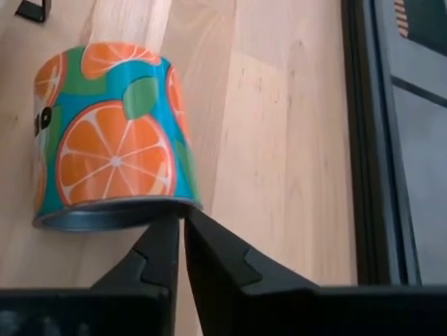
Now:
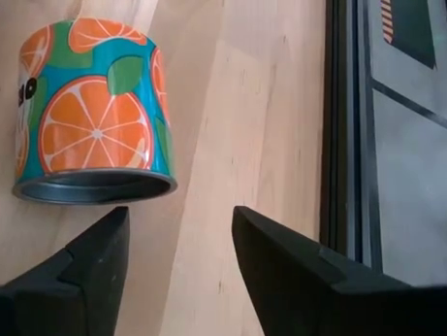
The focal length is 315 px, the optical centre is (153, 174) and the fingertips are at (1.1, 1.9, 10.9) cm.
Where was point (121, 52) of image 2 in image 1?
[135, 75]
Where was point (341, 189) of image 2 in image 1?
[375, 194]
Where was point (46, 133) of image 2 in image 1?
[63, 164]
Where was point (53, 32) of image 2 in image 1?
[66, 59]
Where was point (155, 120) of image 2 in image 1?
[175, 142]
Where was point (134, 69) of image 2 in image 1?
[149, 90]
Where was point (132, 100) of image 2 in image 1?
[149, 123]
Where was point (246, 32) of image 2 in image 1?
[260, 40]
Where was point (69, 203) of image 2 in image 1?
[91, 230]
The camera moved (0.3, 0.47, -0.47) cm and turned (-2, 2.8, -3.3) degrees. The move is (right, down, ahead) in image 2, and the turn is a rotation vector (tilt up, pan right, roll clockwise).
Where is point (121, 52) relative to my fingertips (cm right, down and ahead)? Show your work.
In image 1: (135, 75)
Lens distortion: small
Corrected for the turn = (135, 75) rotated by (2, -2.8, 3.3) degrees = (125, 61)
Disparity in y = 61 - 52 = 9 px, too small to triangulate
Depth by eye ≈ 10.3 cm
Right of the camera = (x - centre x) * depth / focal length = (121 - 153) * 10.3 / 315 = -1.0 cm
Down from the camera = (y - centre y) * depth / focal length = (52 - 174) * 10.3 / 315 = -4.0 cm
Offset = (right, down, depth) - fingertips = (-1.0, -4.0, 10.3) - (1.1, 1.9, 10.9) = (-2.1, -5.9, -0.6) cm
Between the fingers? no
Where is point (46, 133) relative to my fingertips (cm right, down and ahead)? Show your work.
In image 1: (63, 164)
Lens distortion: small
Corrected for the turn = (63, 164) rotated by (2, -2.8, 3.3) degrees = (47, 147)
Disparity in y = 147 - 133 = 14 px
Pixels from centre = 147 - 174 = -27 px
Depth = (focal length * move down - pixels from centre * move ahead) / disparity = (315 * 0.47 - (-27) * (-0.47)) / 14 = (148.05 - 12.69) / 14 = 135.36 / 14 = 9.7 cm
Right of the camera = (x - centre x) * depth / focal length = (46 - 153) * 9.7 / 315 = -3.3 cm
Down from the camera = (y - centre y) * depth / focal length = (133 - 174) * 9.7 / 315 = -1.3 cm
Offset = (right, down, depth) - fingertips = (-3.3, -1.3, 9.7) - (1.1, 1.9, 10.9) = (-4.4, -3.2, -1.2) cm
Between the fingers? no
